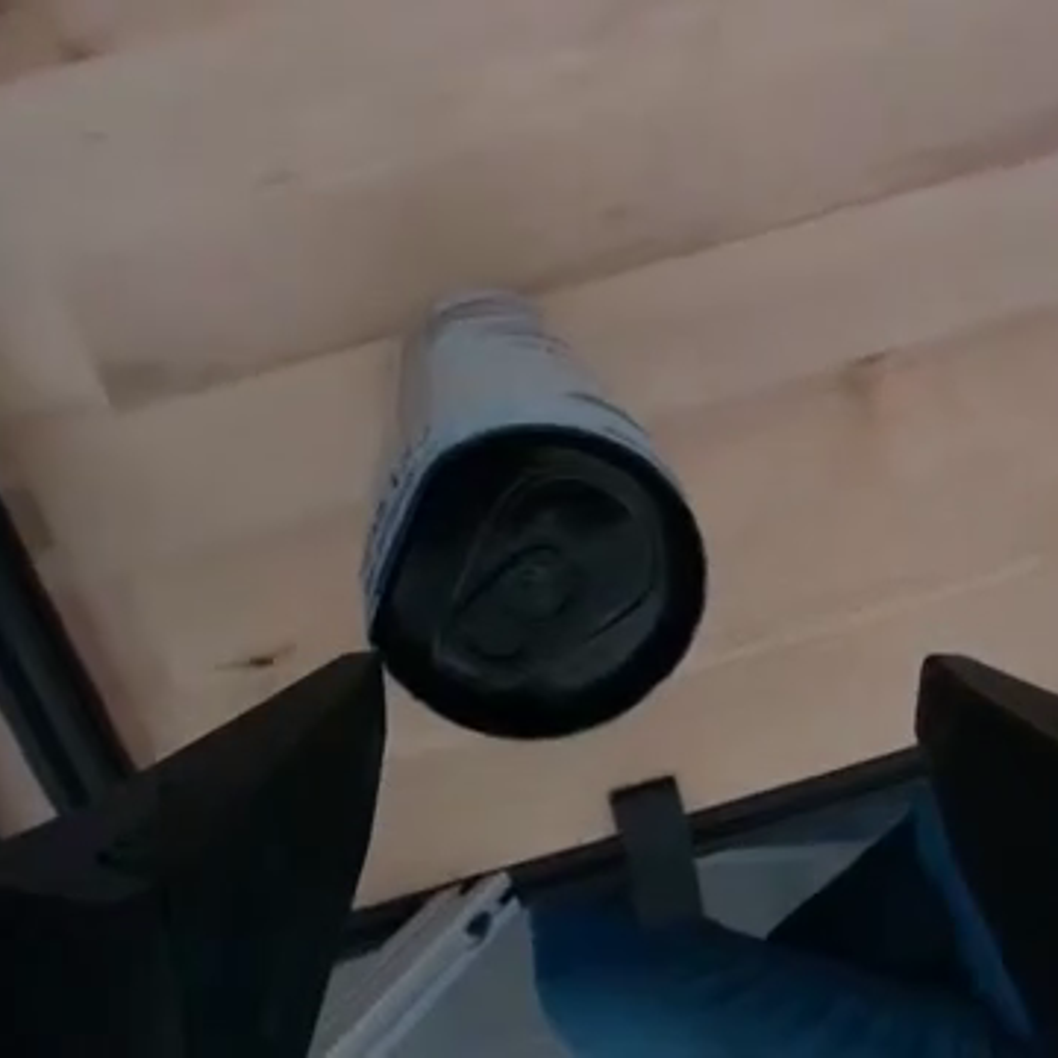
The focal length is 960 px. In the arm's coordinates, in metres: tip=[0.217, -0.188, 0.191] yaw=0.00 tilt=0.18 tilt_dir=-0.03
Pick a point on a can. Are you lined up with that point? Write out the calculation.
Can: pixel (536, 571)
Spot straight below the gripper: (599, 560)
Error right in the image ≈ -0.010 m
Error up in the image ≈ -0.001 m
Image right, in the arm's axes = (cos(yaw), sin(yaw)) = (cos(0.00), sin(0.00)) = (1.000, 0.000)
Image up, in the arm's axes = (-sin(yaw), cos(yaw)) = (0.000, 1.000)
Move = error right × image right + error up × image up = -0.010 × (1.000, 0.000) + (-0.001) × (0.000, 1.000) = (-0.010, -0.001) m
Goal = tip + move = (0.217, -0.188) + (-0.010, -0.001) = (0.207, -0.189) m
Length of the move = √((-0.010)² + (-0.001)²) = 0.010 m
Lined up (within 0.02 m)? 0.010 < 0.02, so yes
